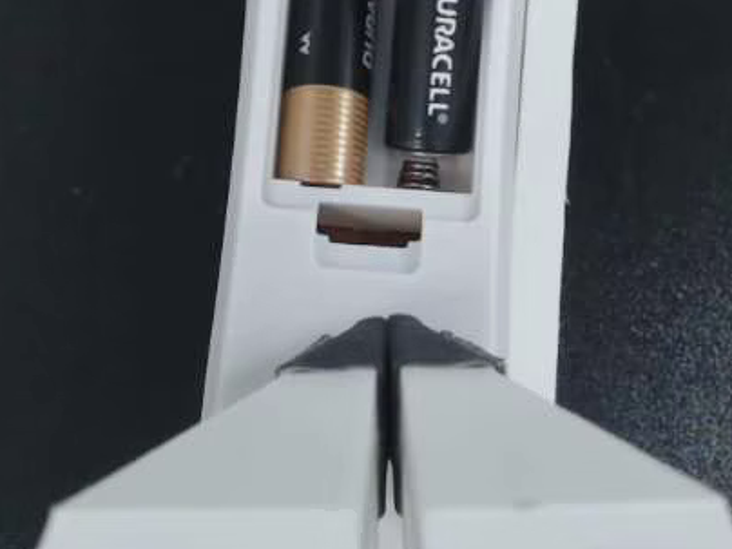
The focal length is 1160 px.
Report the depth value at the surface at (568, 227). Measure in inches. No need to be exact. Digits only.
8
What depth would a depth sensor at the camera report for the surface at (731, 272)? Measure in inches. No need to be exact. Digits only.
8
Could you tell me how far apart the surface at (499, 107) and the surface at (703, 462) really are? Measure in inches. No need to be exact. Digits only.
3
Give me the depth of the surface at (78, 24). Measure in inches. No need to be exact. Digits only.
8
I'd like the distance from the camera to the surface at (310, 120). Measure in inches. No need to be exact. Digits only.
6
